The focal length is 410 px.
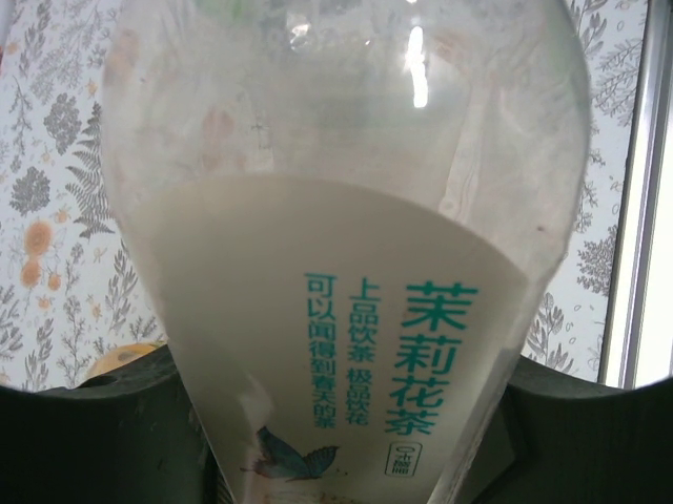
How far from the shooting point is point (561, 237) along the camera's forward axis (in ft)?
1.01

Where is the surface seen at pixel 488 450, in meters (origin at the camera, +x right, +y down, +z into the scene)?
(0.031, 0.039, 0.080)

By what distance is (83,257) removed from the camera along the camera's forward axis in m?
0.45

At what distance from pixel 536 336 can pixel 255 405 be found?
0.971 ft

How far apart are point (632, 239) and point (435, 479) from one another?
0.30 metres

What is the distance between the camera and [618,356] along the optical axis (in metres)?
0.30

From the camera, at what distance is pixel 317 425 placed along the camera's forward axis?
78mm

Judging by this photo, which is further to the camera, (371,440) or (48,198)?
(48,198)

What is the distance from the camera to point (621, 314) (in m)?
0.30

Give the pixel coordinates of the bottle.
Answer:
(347, 264)

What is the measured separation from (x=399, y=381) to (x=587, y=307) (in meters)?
0.30

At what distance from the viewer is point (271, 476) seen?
89mm

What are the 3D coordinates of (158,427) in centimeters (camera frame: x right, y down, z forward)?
(-3.0, 3.1, 7.1)

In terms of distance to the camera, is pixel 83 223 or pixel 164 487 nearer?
pixel 164 487

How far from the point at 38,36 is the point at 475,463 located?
66.1 centimetres

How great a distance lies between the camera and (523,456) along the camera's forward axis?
68 mm

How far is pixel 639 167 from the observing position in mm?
309

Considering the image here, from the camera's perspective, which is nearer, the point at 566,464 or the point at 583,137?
the point at 566,464
